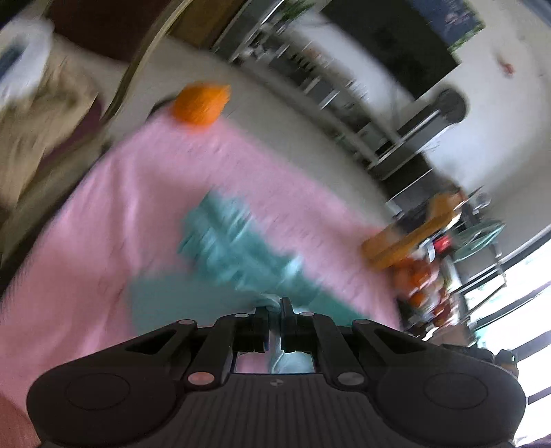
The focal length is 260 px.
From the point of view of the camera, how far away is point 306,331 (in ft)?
0.326

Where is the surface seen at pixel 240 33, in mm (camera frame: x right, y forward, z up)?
(-312, 1560, 1732)

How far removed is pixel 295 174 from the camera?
622mm

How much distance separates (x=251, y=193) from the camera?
47.8 cm

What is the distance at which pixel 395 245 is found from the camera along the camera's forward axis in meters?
0.569

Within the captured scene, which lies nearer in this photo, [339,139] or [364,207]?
[364,207]

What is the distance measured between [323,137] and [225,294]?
2.106 m

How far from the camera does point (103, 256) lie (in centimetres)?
24.9

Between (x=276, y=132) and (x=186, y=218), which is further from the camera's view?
(x=276, y=132)

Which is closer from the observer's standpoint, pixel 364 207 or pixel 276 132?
pixel 276 132

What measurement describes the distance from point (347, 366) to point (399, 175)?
2574 mm

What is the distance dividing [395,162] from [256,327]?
8.373 ft

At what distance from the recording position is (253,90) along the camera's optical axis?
1776mm

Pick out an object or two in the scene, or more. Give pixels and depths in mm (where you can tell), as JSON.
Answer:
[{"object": "pink blanket", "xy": [137, 192], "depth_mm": 319}, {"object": "tipped orange drink bottle", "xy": [409, 237], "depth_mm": 544}, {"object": "orange fruit", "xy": [200, 103], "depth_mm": 409}, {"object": "chair", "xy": [83, 132], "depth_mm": 268}, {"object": "crumpled teal garment", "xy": [238, 255]}]

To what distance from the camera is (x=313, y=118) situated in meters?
2.210

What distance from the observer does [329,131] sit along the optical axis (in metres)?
2.258

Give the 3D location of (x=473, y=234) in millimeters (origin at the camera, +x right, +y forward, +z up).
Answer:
(1511, 1572, 85)

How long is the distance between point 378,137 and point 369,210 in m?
0.788
